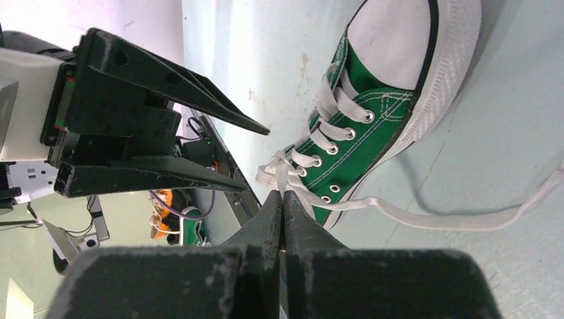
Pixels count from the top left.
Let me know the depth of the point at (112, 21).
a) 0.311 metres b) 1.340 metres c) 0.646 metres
c)
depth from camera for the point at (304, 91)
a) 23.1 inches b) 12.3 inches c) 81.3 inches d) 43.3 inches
b)
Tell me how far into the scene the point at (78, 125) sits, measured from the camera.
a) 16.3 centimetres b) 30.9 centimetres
a)
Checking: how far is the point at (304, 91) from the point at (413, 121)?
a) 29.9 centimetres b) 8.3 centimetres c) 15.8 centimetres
c)
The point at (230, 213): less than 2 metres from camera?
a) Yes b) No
a)
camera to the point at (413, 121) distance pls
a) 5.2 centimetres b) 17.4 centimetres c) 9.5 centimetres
b)
